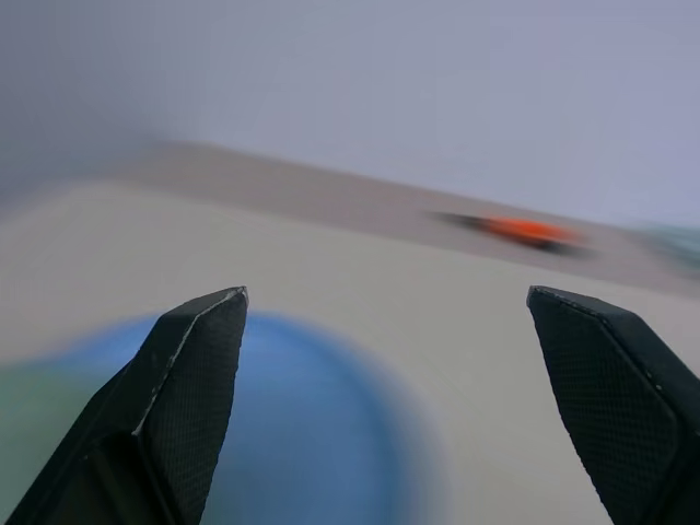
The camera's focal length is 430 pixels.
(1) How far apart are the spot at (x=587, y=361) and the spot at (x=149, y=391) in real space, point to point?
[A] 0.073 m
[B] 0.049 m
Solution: A
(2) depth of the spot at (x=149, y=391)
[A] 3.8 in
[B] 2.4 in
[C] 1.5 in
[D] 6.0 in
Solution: B
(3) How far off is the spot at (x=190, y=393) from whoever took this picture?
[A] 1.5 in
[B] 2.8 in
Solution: B
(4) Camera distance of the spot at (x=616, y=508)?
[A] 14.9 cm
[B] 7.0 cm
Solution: B
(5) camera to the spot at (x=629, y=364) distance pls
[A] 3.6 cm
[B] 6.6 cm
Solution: B
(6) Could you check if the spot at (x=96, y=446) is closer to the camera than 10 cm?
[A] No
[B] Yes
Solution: B
